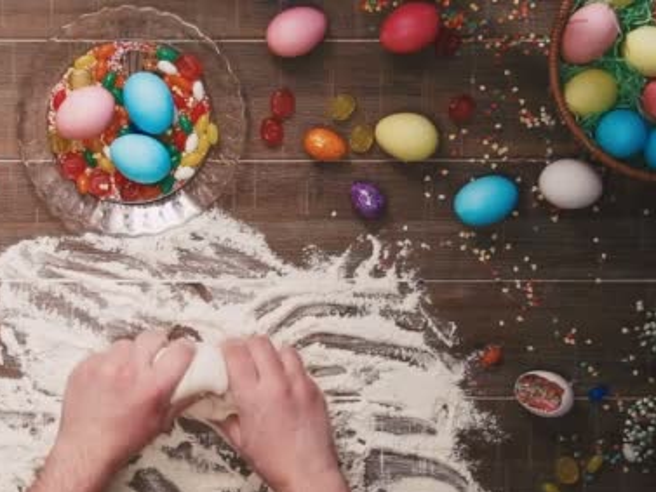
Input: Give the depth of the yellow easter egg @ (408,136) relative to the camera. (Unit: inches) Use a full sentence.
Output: The yellow easter egg @ (408,136) sits 50 in from the camera.
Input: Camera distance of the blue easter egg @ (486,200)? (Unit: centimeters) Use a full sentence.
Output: From the viewpoint of this photo, the blue easter egg @ (486,200) is 127 cm away.
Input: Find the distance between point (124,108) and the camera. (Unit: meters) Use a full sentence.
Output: The estimated depth of point (124,108) from the camera is 1.27 m.
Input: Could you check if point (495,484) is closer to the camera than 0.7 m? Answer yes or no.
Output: No.
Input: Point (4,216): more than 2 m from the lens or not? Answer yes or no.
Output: No.
